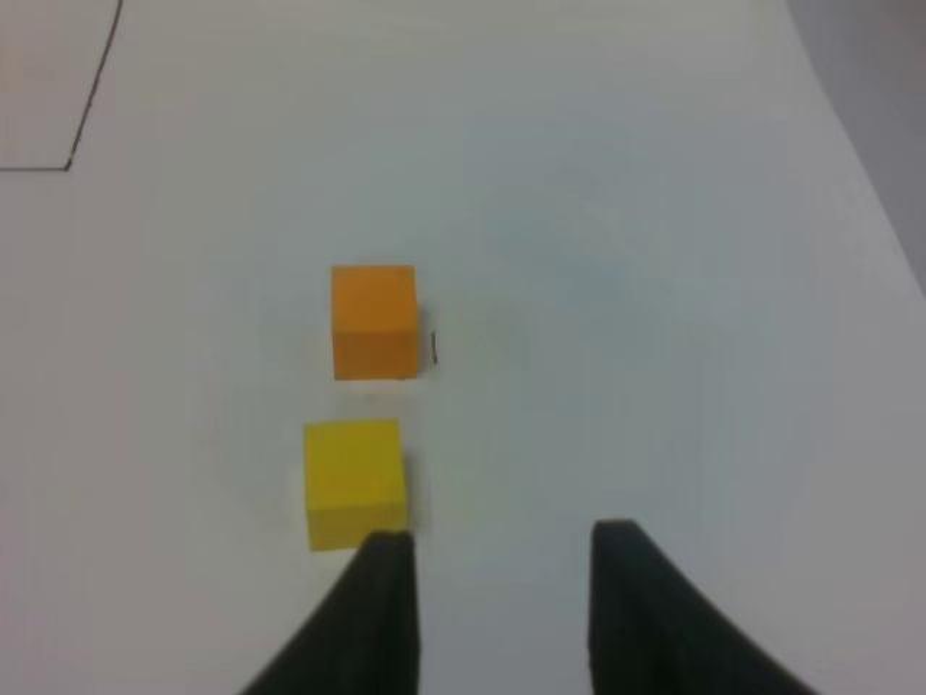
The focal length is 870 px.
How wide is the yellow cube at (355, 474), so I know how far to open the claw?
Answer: 3.9 cm
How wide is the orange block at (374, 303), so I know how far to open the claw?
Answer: 3.8 cm
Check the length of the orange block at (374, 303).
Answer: 5.3 cm
